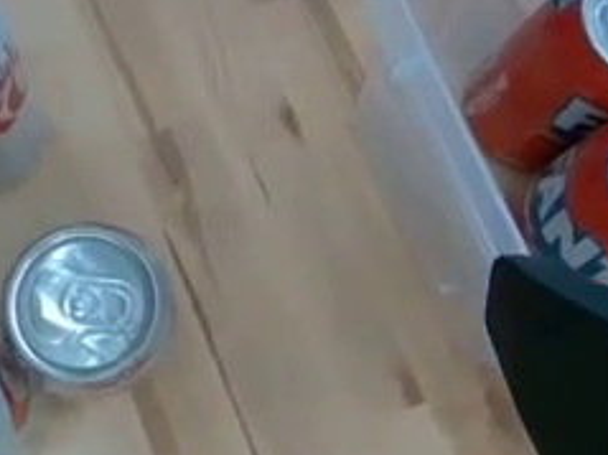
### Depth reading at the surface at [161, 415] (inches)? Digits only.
15.8

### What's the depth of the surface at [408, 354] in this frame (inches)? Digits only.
16.8

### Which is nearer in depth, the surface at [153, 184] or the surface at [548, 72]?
surface at [548, 72]

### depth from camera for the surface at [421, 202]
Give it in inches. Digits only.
17.4

